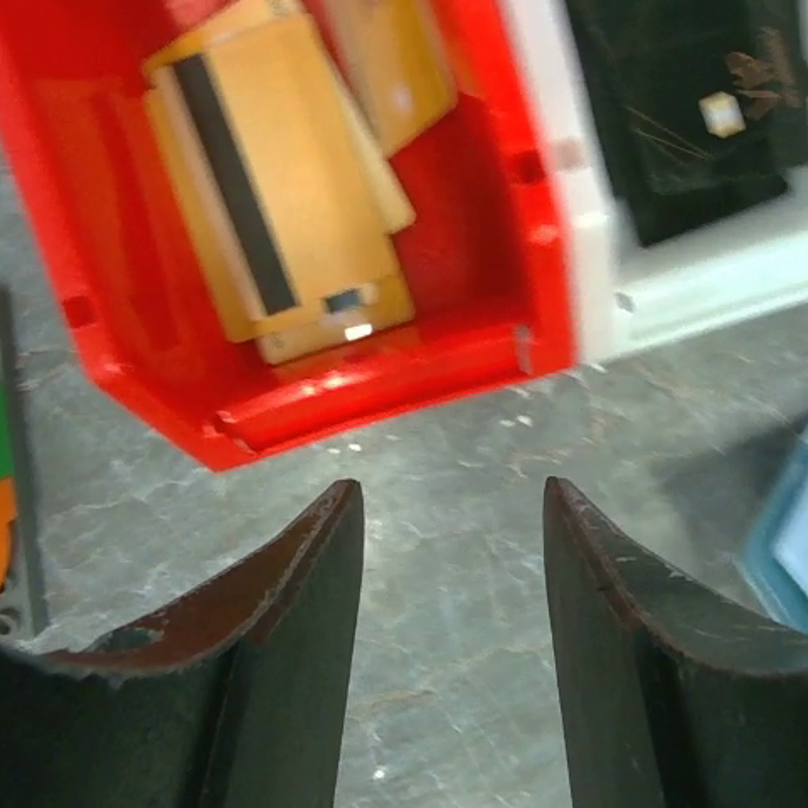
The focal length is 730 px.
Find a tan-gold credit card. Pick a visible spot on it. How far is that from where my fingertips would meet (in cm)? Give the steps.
Where the fingertips would meet: at (451, 497), depth ≈ 14.9 cm
Tan-gold credit card: at (273, 189), depth ≈ 23.6 cm
Ahead = object depth - fingertip depth = 23.6 - 14.9 = 8.7 cm
Right of the fingertips ≈ -5.9 cm
Down from the fingertips ≈ -8.9 cm
Total distance = sqrt(ahead^2 + right^2 + down^2) = sqrt(8.7^2 + (-5.9)^2 + (-8.9)^2) = 13.8 cm
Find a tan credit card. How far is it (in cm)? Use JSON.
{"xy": [421, 96], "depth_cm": 22.5}
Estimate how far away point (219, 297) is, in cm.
24.4
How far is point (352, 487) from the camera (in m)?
0.140
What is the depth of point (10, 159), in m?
0.168
